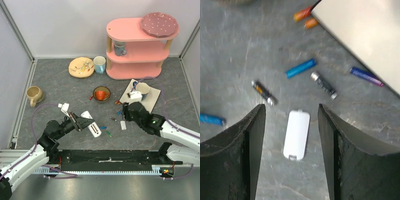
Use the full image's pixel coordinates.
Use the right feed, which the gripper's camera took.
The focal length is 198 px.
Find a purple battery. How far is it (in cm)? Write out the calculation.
Location: (366, 76)
Edge pixels: (350, 69), (382, 82)
Size in pixels = √((382 - 350)² + (82 - 69)²) = 35 px
Physical size ≈ 4.2 cm
Depth = focal length × physical size / size in pixels = 198 × 4.2 / 35 = 23.8 cm
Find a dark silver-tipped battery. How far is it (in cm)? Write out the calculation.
Location: (323, 85)
Edge pixels: (312, 72), (336, 96)
Size in pixels = √((336 - 312)² + (96 - 72)²) = 34 px
Physical size ≈ 4.3 cm
Depth = focal length × physical size / size in pixels = 198 × 4.3 / 34 = 25.0 cm
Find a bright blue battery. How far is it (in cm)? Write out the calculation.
Location: (301, 68)
Edge pixels: (287, 75), (316, 60)
Size in pixels = √((316 - 287)² + (75 - 60)²) = 33 px
Physical size ≈ 4.2 cm
Depth = focal length × physical size / size in pixels = 198 × 4.2 / 33 = 25.2 cm
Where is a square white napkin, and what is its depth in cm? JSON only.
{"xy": [395, 48], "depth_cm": 24.1}
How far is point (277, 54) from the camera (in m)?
0.273
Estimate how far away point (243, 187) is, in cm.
8.5
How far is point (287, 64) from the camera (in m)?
0.270
